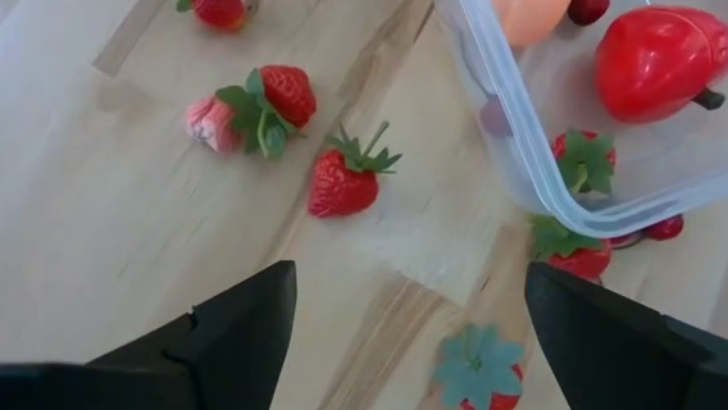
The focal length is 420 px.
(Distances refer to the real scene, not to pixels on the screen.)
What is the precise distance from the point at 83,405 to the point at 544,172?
15.6 centimetres

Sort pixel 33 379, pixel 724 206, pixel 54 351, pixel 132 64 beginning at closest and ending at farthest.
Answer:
pixel 33 379, pixel 54 351, pixel 132 64, pixel 724 206

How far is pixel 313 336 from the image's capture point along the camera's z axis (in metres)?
0.202

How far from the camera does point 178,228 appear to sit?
7.89 inches

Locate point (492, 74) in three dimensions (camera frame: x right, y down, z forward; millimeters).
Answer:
(52, -52, 165)

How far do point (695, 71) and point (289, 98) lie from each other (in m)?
0.191

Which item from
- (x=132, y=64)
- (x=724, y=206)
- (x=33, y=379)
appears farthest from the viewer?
(x=724, y=206)

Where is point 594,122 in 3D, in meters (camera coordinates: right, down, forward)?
(0.135, -0.048, 0.238)

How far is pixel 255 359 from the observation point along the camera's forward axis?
0.261 feet

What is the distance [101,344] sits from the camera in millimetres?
189

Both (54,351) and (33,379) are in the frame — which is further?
(54,351)

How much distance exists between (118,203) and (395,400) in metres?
0.164

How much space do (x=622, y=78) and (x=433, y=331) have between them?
16.0 centimetres

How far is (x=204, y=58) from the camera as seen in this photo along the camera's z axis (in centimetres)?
21.3

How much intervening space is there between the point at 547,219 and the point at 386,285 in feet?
0.300

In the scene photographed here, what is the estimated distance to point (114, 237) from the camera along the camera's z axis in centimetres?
19.6

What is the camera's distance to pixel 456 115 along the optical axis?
0.228 metres

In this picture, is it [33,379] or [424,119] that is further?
[424,119]

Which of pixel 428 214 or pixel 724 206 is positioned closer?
pixel 428 214

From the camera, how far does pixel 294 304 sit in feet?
0.346

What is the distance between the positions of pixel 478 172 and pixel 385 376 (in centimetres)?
11.7

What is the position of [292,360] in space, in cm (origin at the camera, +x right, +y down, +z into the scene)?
(-3.4, 7.5, 19.9)

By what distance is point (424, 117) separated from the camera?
0.226m
